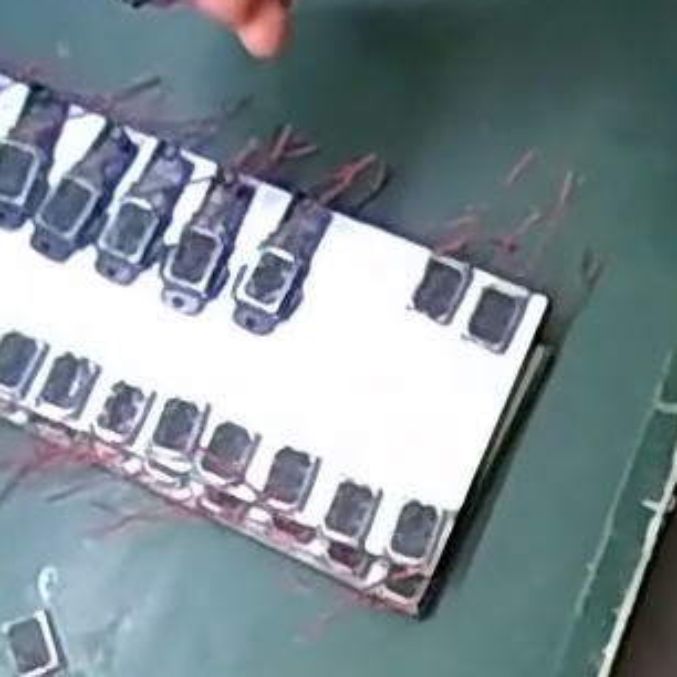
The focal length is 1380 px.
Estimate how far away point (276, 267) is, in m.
0.36
